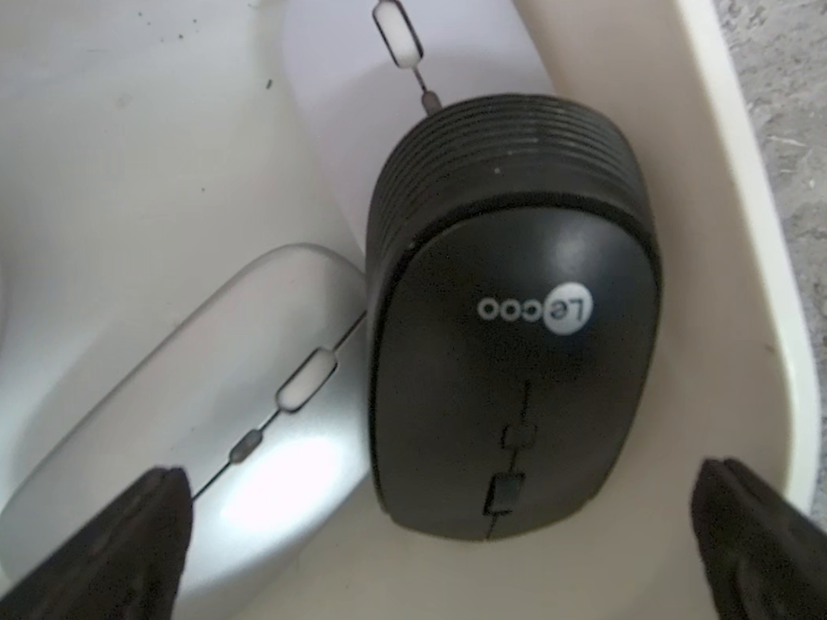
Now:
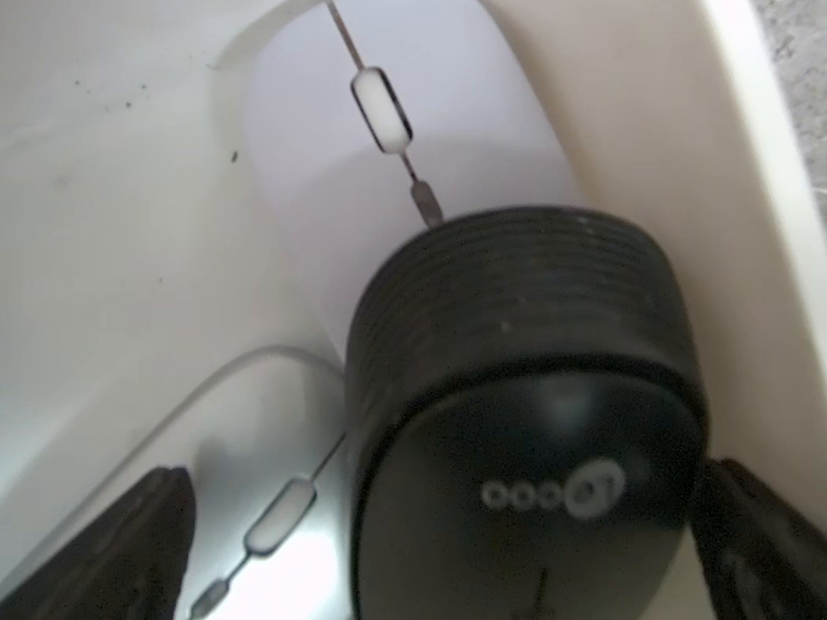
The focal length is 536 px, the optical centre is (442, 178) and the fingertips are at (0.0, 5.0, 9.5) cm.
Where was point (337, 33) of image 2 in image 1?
out of view
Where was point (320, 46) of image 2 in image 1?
out of view
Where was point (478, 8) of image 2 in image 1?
out of view
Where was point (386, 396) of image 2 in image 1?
[402, 231]
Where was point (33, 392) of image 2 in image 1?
[91, 285]
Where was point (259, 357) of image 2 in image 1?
[289, 250]
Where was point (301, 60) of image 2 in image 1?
out of view
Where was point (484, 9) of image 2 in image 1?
out of view
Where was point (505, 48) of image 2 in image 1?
out of view
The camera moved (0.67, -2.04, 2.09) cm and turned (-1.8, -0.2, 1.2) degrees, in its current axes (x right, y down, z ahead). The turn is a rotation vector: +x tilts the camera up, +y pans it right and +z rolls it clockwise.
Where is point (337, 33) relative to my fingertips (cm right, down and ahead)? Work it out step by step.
In image 1: out of view, so can't triangulate
Depth ≈ 10.3 cm
Right of the camera ≈ -2.0 cm
Down from the camera ≈ -2.6 cm
Offset = (right, down, depth) − fingertips = (-2.0, -2.6, 10.3) − (0.0, 5.0, 9.5) = (-2.0, -7.6, 0.8) cm
Between the fingers? no
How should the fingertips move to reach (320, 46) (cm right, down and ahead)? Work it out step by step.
In image 1: out of view, so can't triangulate
Depth ≈ 10.4 cm
Right of the camera ≈ -2.4 cm
Down from the camera ≈ -2.4 cm
Offset = (right, down, depth) − fingertips = (-2.4, -2.4, 10.4) − (0.0, 5.0, 9.5) = (-2.4, -7.4, 0.9) cm
Between the fingers? no
